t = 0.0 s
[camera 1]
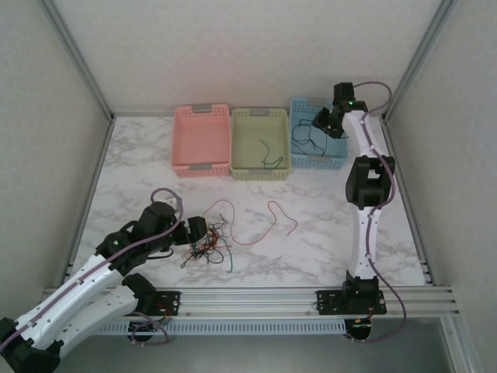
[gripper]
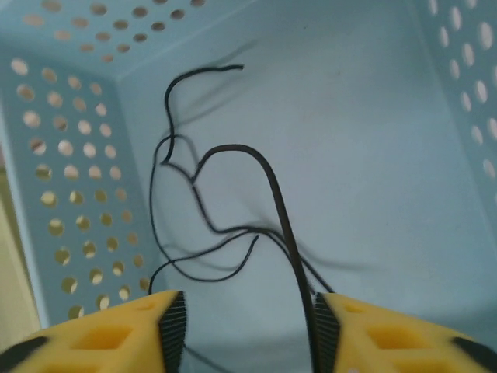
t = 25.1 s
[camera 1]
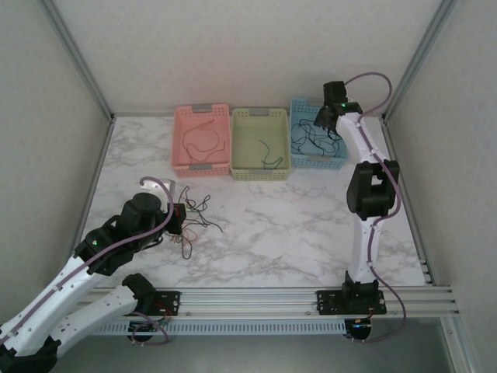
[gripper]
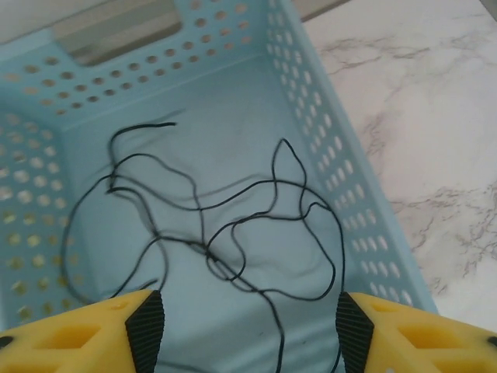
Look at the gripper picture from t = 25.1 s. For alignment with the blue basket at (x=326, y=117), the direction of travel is right.
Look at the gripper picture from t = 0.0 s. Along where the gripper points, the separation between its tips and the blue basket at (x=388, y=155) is 81 millimetres.
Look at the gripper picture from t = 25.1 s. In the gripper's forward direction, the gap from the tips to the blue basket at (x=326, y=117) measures 110 millimetres.
